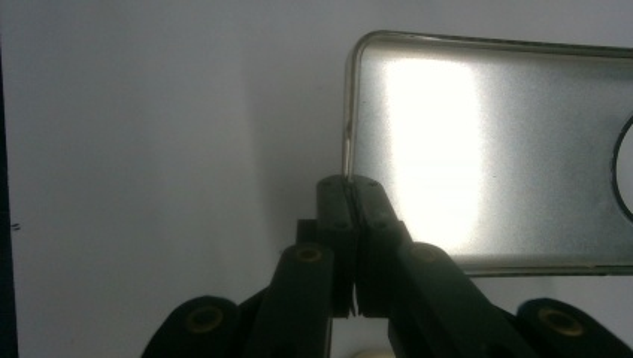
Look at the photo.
> which one closer to camera, the spot at column 459, row 249 or the spot at column 160, row 217? Format: JSON
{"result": "spot at column 459, row 249"}
> Which one is more distant from the lens: the case at column 478, row 149 or the spot at column 494, row 27? Format: JSON
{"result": "spot at column 494, row 27"}
> Answer this for the image: the spot at column 61, row 176 closer to the camera than the spot at column 478, row 118? Format: JSON
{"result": false}
> Camera-to-spot at column 254, row 281 range? I need it in cm. Roughly is fine. Format: JSON
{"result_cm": 15}
> Give me the depth of the spot at column 47, row 287. I need it in cm. Roughly is fine. Format: JSON
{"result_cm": 13}
> how far the case at column 478, row 149 from the spot at column 47, row 287
I need it in cm. Roughly is fine. Format: JSON
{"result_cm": 17}
> How distant is the spot at column 254, row 281 from the spot at column 61, row 176? I need it in cm. Roughly is fine. Format: JSON
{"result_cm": 10}
